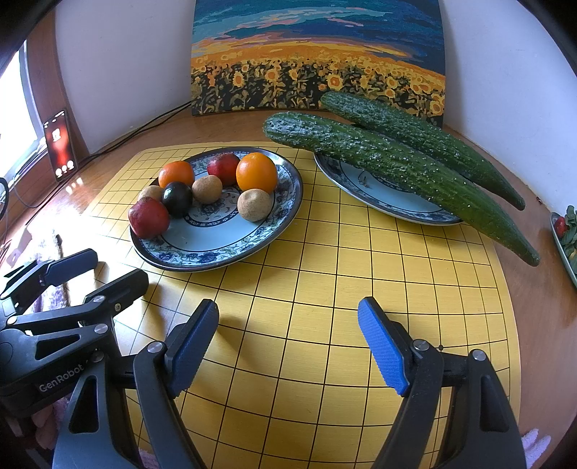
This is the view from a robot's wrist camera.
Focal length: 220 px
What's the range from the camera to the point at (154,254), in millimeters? 135mm
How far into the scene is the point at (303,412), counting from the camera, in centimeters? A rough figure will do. 9cm
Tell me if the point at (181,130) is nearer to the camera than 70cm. Yes
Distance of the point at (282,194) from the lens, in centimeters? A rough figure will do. 17cm
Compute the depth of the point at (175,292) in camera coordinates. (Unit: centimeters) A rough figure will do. 13cm
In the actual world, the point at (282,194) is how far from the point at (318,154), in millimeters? 52mm
